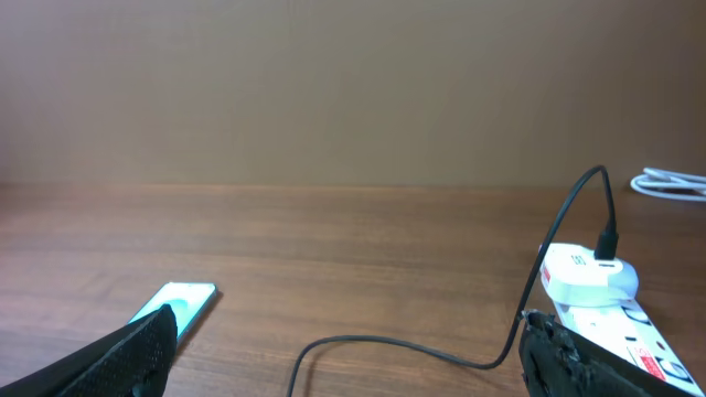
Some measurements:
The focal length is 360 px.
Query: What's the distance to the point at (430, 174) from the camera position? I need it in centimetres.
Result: About 62.8 centimetres
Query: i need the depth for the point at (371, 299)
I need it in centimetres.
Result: About 37.9 centimetres
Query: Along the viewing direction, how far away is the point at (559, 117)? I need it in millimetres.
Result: About 551 millimetres
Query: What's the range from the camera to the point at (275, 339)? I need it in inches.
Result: About 13.3 inches
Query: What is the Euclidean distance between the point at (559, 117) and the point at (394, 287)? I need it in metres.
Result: About 0.388 metres
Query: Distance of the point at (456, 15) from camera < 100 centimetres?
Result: Yes
